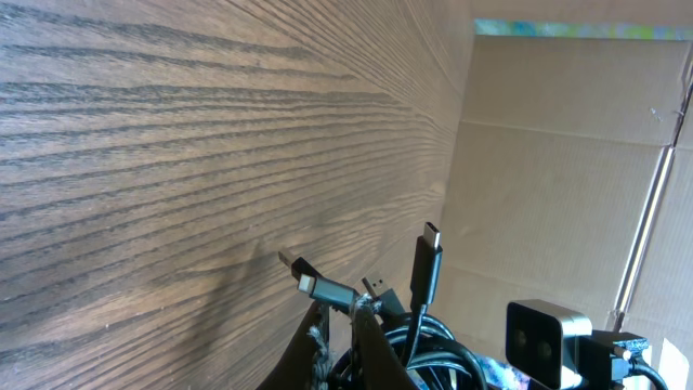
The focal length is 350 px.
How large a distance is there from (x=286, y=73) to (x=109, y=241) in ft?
0.413

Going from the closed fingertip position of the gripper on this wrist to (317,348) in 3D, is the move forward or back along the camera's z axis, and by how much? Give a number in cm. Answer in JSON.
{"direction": "back", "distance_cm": 2.6}

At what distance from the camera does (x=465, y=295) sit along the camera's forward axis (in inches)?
36.51

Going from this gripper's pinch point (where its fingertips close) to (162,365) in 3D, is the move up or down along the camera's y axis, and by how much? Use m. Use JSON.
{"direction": "down", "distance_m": 0.044}

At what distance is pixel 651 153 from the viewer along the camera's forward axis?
743 millimetres

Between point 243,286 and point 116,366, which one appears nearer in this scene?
point 116,366

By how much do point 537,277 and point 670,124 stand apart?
1.401 feet

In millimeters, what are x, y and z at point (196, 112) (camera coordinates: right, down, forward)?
(-65, -36, 150)

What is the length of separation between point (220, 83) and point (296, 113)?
6.6 cm

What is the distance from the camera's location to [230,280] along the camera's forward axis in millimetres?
193

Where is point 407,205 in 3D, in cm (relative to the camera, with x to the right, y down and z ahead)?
(9.3, 1.5, 54.5)

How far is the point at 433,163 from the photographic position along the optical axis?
0.679 meters

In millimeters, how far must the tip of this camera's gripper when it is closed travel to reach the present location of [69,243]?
94

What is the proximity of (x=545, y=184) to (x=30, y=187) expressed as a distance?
918 millimetres

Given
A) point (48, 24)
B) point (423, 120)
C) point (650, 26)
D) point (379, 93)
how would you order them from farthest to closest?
point (650, 26) → point (423, 120) → point (379, 93) → point (48, 24)

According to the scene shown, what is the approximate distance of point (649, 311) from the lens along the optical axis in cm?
77.2

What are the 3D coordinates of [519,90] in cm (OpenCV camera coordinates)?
(41.0, -25.1, 83.5)

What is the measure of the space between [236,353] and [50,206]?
14.2 centimetres

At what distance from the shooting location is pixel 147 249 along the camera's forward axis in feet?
0.464

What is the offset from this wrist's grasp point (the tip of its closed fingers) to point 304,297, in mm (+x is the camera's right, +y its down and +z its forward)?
(-33, 48, 187)

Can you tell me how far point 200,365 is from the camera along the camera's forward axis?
0.184 metres

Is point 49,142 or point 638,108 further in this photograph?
point 638,108

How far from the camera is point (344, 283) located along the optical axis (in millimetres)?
359

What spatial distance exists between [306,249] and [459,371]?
13.7cm

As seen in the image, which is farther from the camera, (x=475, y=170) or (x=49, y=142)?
(x=475, y=170)

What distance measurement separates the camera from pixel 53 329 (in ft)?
0.377

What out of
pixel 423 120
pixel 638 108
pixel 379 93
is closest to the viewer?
pixel 379 93
